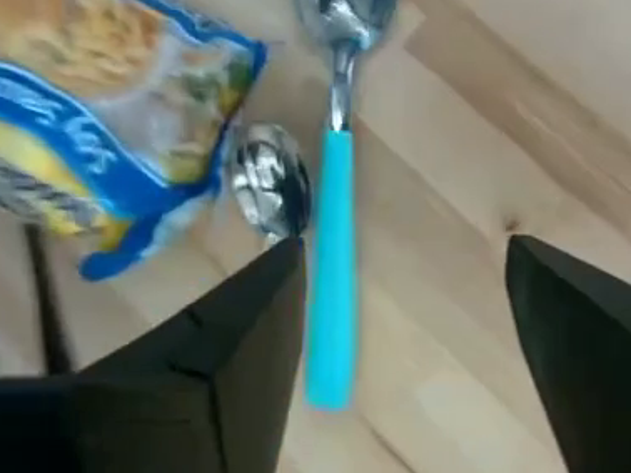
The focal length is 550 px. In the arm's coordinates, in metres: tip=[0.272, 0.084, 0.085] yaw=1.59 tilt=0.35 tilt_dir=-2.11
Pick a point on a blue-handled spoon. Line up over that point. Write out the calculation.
Blue-handled spoon: pixel (333, 211)
Spot straight below the gripper: (472, 180)
Gap right in the picture: about -0.049 m
Gap up in the picture: about -0.012 m
Picture right, in the arm's axes = (cos(yaw), sin(yaw)) = (cos(1.59), sin(1.59)) = (-0.019, 1.000)
Picture up, in the arm's axes = (-sin(yaw), cos(yaw)) = (-1.000, -0.019)
Move = gap right * picture right + gap up * picture up = -0.049 * (-0.019, 1.000) + (-0.012) * (-1.000, -0.019) = (0.013, -0.049) m
New position = tip + move = (0.272, 0.084) + (0.013, -0.049) = (0.285, 0.035) m
Length of the move = sqrt(0.013^2 + (-0.049)^2) = 0.051 m
Lined up before moving (within 0.02 m)? 0.051 >= 0.02, so no
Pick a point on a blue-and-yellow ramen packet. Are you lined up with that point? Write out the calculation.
Blue-and-yellow ramen packet: pixel (69, 94)
Spot straight below the gripper: (472, 180)
Gap right in the picture: about -0.124 m
Gap up in the picture: about 0.031 m
Picture right, in the arm's axes = (cos(yaw), sin(yaw)) = (cos(1.59), sin(1.59)) = (-0.019, 1.000)
Picture up, in the arm's axes = (-sin(yaw), cos(yaw)) = (-1.000, -0.019)
Move = gap right * picture right + gap up * picture up = -0.124 * (-0.019, 1.000) + 0.031 * (-1.000, -0.019) = (-0.029, -0.125) m
New position = tip + move = (0.272, 0.084) + (-0.029, -0.125) = (0.243, -0.041) m
Length of the move = sqrt((-0.029)^2 + (-0.125)^2) = 0.128 m
Lined up (within 0.02 m)? 0.128 >= 0.02, so no
